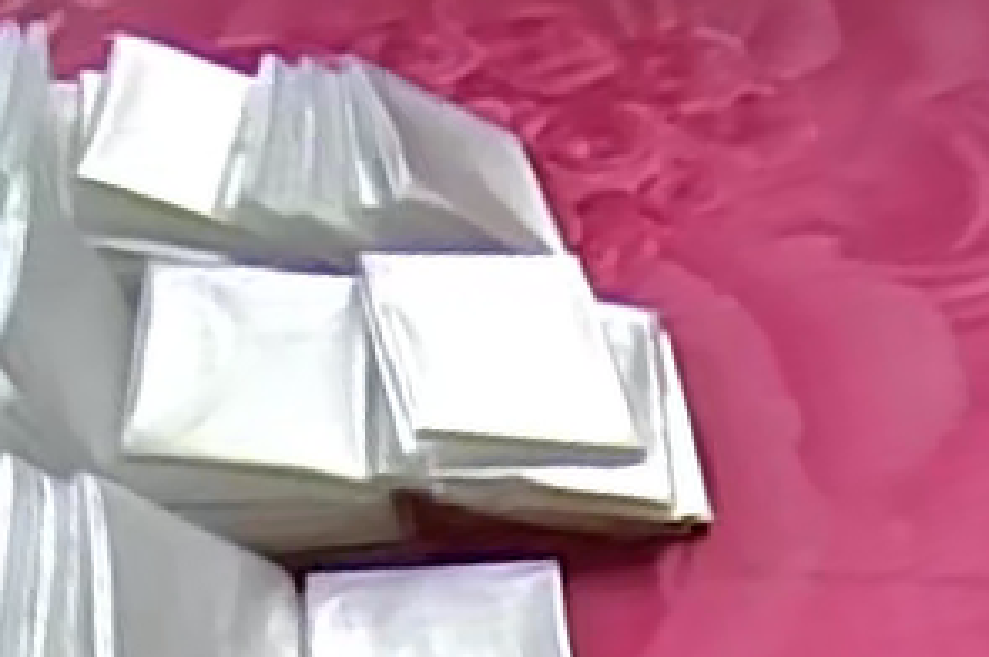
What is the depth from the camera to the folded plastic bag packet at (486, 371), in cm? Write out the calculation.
Edge pixels: (361, 259), (643, 453)
Actual span across the line of sight: about 9.3 cm
Apparent span = sqrt((643 - 361)^2 + (453 - 259)^2) = 342 px
Focal length: about 2080 px
Depth = focal length * actual span / apparent span = 2080 * 9.3 / 342 = 56.6 cm
